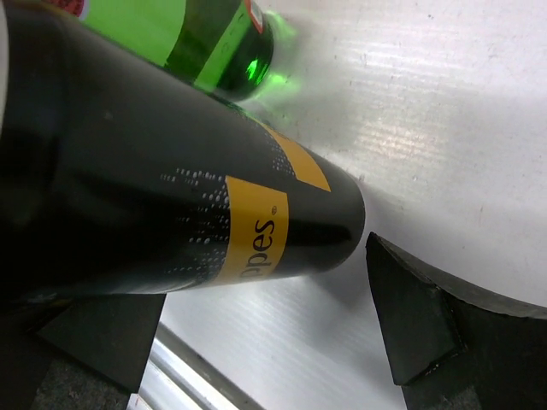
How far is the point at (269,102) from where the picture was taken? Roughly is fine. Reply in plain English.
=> The distance from the camera to the point at (269,102) is 8 inches.
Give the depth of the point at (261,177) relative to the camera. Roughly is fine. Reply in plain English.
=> The estimated depth of the point at (261,177) from the camera is 4 inches.
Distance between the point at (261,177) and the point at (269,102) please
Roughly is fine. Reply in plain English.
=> Taking depth into account, the point at (261,177) and the point at (269,102) are 5 inches apart.
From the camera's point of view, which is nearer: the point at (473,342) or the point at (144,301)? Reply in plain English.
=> Measured from the camera, the closer of the point at (473,342) and the point at (144,301) is the point at (473,342).
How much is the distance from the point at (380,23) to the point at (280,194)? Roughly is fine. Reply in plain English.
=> The segment joining the point at (380,23) and the point at (280,194) has a length of 5 inches.
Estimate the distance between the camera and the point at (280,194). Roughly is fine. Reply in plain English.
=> The point at (280,194) has a depth from the camera of 4 inches.
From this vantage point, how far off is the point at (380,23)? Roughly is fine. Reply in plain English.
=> From the lens, the point at (380,23) is about 6 inches away.
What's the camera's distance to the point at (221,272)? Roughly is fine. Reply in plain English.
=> The distance between the camera and the point at (221,272) comes out to 4 inches.
